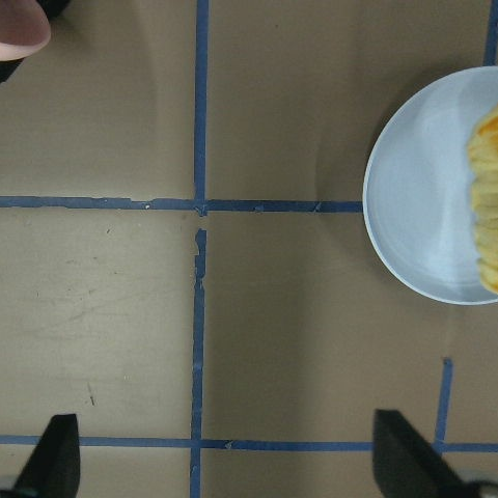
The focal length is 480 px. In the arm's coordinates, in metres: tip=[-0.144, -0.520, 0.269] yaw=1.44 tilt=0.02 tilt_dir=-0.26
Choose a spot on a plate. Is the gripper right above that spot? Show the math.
Plate: at (417, 210)
Going straight down, the gripper lands at: (200, 271)
Error right in the picture ~ 0.193 m
Error up in the picture ~ 0.053 m
Picture right, in the arm's axes = (cos(yaw), sin(yaw)) = (cos(1.44), sin(1.44)) = (0.130, 0.991)
Picture up, in the arm's axes = (-sin(yaw), cos(yaw)) = (-0.991, 0.130)
Move = error right * picture right + error up * picture up = 0.193 * (0.130, 0.991) + 0.053 * (-0.991, 0.130) = (-0.027, 0.198) m
Target = tip + move = (-0.144, -0.520) + (-0.027, 0.198) = (-0.171, -0.322) m
Length of the move = sqrt((-0.027)**2 + 0.198**2) = 0.200 m
Lined up (within 0.02 m)? 0.200 >= 0.02, so no
